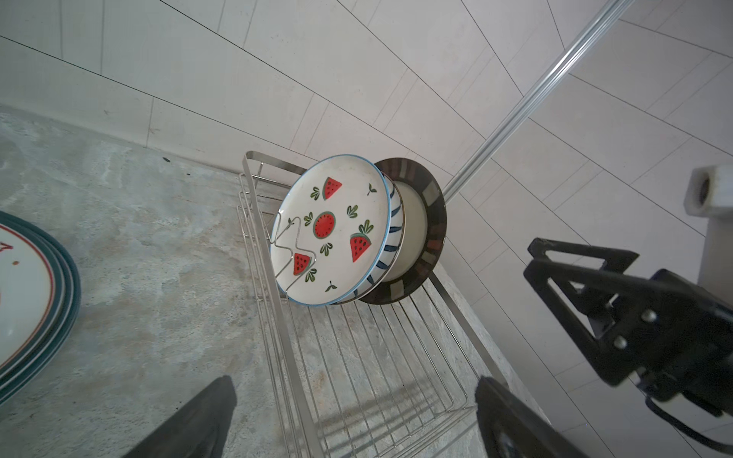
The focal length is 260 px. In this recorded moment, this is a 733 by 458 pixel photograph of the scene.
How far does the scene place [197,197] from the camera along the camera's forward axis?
1.365 feet

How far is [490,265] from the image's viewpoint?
0.776 m

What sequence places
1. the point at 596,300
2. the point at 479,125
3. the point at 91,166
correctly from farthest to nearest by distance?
the point at 479,125 → the point at 91,166 → the point at 596,300

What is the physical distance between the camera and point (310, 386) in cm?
30.8

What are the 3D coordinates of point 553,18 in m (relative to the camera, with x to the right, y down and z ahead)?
(0.457, -0.485, 0.586)

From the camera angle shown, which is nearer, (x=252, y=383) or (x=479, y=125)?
(x=252, y=383)

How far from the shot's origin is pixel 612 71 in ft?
2.023

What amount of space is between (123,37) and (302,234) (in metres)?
0.350

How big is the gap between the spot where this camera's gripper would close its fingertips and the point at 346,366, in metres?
0.291

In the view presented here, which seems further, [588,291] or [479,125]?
[479,125]

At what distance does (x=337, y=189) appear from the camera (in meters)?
0.377

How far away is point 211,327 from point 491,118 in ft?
2.729

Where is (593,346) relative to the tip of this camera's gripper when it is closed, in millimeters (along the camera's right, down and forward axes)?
(158, 11, 72)

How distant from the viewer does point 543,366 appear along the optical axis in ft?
2.158

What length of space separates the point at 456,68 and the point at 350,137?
0.280m

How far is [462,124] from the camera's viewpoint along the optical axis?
71.4 centimetres

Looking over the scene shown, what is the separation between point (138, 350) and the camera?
0.246 metres

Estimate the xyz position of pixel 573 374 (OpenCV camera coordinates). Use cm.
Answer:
(53.2, 29.1, 61.4)

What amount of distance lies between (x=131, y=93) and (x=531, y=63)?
0.865m

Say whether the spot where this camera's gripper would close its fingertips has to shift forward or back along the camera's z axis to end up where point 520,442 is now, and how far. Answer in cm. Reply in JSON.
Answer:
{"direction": "back", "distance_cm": 2.5}

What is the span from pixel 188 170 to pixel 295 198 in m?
0.202

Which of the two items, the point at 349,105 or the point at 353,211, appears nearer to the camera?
the point at 353,211

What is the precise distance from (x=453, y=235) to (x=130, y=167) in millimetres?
838

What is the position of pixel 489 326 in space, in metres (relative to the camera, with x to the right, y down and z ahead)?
(0.405, 0.229, 0.761)

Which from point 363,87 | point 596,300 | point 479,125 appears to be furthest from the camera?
point 479,125

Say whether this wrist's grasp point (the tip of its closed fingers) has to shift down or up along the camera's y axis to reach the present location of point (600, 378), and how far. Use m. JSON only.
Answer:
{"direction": "down", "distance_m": 0.029}

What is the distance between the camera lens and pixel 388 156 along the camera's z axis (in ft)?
2.272
